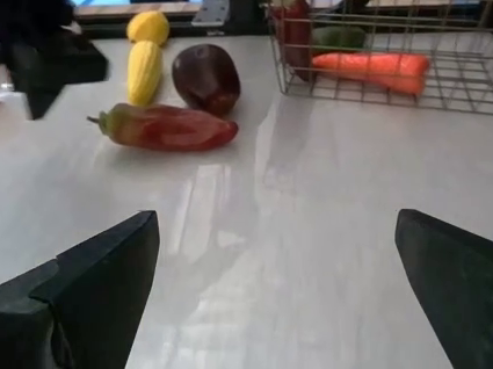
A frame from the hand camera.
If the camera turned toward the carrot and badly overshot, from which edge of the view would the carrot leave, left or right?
left
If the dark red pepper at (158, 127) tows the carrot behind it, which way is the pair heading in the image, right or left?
left
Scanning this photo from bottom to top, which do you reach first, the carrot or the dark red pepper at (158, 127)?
the dark red pepper
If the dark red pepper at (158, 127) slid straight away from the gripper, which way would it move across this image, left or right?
left
